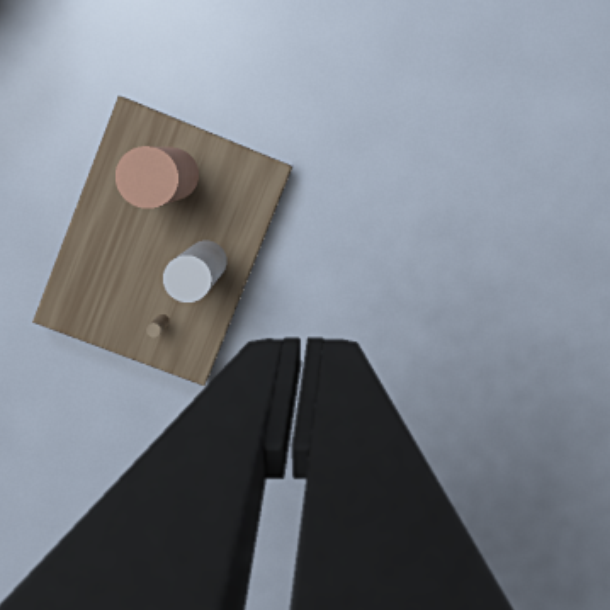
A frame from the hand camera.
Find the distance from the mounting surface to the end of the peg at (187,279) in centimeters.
3.9 cm
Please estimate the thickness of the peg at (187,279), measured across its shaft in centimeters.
1.3 cm
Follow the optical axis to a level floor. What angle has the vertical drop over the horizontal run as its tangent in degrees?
79°
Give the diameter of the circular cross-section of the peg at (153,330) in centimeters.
0.4 cm
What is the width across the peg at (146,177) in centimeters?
1.7 cm
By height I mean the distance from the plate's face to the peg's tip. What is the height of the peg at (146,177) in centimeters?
3.9 cm
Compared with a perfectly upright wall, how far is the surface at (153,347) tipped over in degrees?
90°
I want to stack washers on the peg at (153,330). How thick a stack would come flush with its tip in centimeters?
1.4 cm
